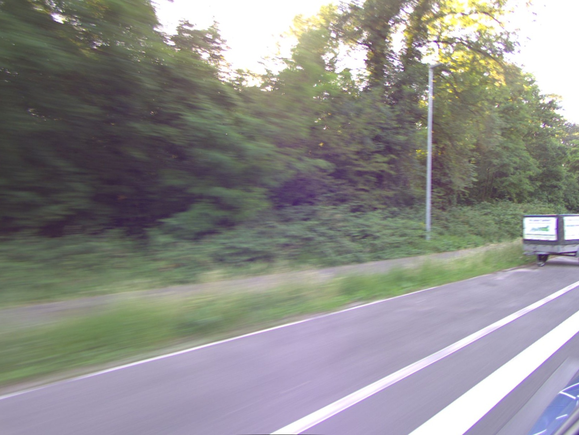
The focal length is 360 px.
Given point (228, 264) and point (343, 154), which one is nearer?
point (228, 264)

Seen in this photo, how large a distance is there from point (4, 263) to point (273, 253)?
6.30 metres

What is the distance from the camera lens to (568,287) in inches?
303

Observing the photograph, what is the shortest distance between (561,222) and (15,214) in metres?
15.4

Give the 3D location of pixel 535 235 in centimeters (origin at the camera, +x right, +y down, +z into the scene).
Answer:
(806, 57, 1195)

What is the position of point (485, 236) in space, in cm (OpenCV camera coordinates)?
(1109, 102, 2064)

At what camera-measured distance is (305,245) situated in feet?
37.7

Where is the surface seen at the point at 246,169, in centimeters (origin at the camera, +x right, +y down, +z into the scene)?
(-137, -146, 1135)

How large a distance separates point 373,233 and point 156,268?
29.3 ft

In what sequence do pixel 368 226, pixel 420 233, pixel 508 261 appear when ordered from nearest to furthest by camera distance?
pixel 508 261 < pixel 368 226 < pixel 420 233

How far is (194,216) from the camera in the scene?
10.2 m

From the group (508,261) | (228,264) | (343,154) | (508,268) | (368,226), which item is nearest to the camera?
(228,264)

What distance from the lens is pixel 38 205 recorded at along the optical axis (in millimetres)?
9586

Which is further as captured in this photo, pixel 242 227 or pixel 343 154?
pixel 343 154

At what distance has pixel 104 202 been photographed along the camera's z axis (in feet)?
37.2

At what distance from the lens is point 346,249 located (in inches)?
498

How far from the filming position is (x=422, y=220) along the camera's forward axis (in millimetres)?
18807

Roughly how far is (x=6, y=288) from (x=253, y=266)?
5.35 metres

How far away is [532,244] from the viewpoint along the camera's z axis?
12100 mm

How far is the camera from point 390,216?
1769 centimetres

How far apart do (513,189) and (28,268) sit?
3923 centimetres

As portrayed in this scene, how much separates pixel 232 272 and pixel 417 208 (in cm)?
1597

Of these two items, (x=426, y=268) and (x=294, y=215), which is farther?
(x=294, y=215)
